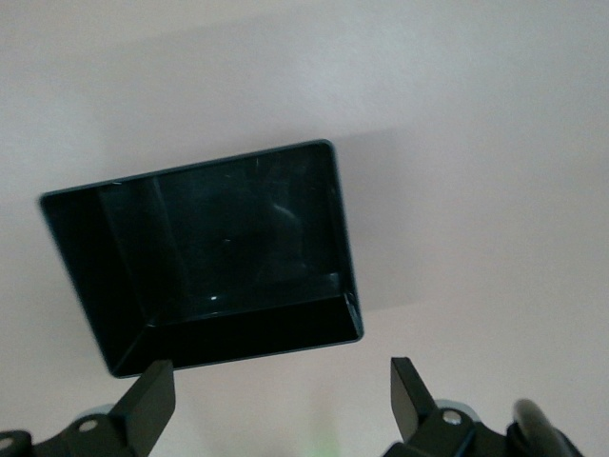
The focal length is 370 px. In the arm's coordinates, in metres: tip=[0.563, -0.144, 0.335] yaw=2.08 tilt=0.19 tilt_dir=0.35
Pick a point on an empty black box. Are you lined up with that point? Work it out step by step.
Empty black box: at (239, 333)
Spot straight below the gripper: (303, 199)
Error right in the picture ~ -0.089 m
Error up in the picture ~ -0.174 m
Picture right, in the arm's axes = (cos(yaw), sin(yaw)) = (cos(2.08), sin(2.08)) = (-0.487, 0.873)
Picture up, in the arm's axes = (-sin(yaw), cos(yaw)) = (-0.873, -0.487)
Move = error right * picture right + error up * picture up = -0.089 * (-0.487, 0.873) + (-0.174) * (-0.873, -0.487) = (0.195, 0.007) m
New position = tip + move = (0.563, -0.144) + (0.195, 0.007) = (0.758, -0.137) m
Length of the move = sqrt(0.195**2 + 0.007**2) = 0.195 m
Lined up (within 0.02 m)? 0.195 >= 0.02, so no
